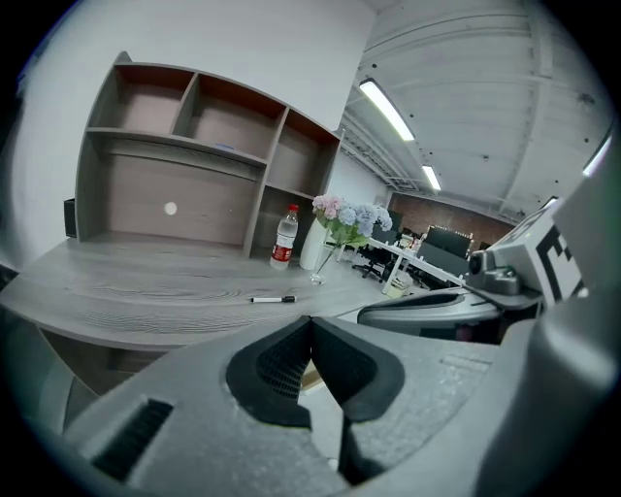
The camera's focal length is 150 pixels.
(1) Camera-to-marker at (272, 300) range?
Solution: 0.332 meters.
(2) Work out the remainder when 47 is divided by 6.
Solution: The remainder is 5, because 6 times 7 is 42 and 47 minus 42 is 5.
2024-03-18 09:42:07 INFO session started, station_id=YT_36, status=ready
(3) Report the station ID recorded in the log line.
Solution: YT_36
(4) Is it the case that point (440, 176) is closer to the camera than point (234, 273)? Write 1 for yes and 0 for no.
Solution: 0
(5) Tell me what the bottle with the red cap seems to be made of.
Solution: Clear plastic
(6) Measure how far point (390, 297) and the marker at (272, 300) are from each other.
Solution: 2.464 meters.
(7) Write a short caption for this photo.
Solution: Robot gripper facing an office desk
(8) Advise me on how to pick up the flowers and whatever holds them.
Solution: Grip the holder gently and keep it upright so the blooms aren't crushed or tipped over.
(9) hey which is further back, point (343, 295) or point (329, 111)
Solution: Point (329, 111).
